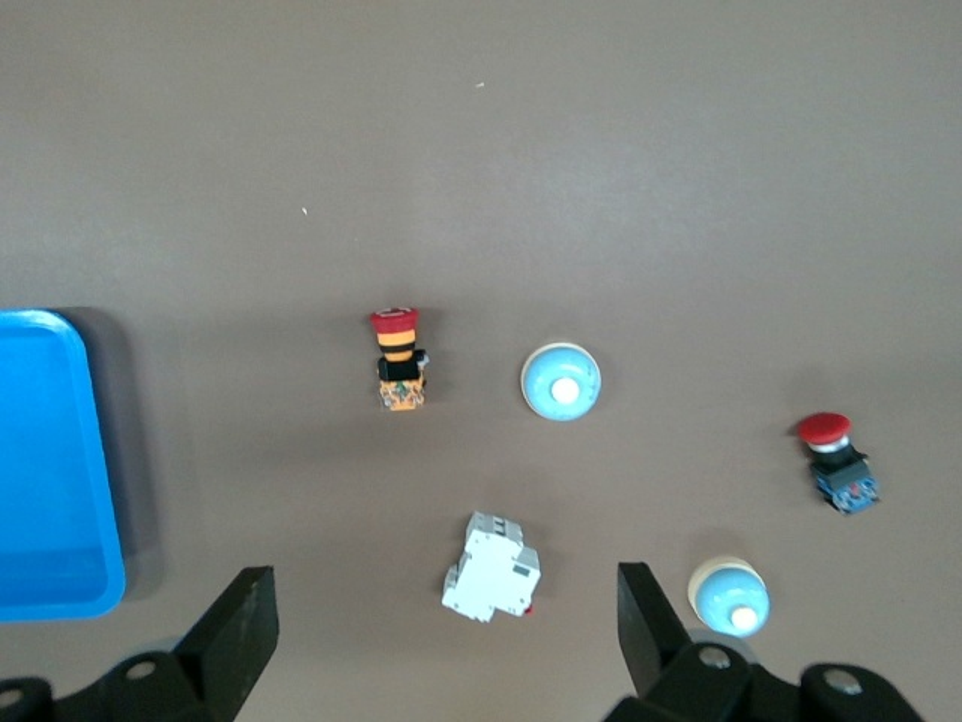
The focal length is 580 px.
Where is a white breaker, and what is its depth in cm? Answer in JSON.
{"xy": [492, 569], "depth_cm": 47.6}
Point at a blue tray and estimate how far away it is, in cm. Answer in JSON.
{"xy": [93, 452], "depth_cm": 46.3}
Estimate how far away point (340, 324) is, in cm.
47.4
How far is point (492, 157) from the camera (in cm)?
44.8
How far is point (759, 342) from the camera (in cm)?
47.3
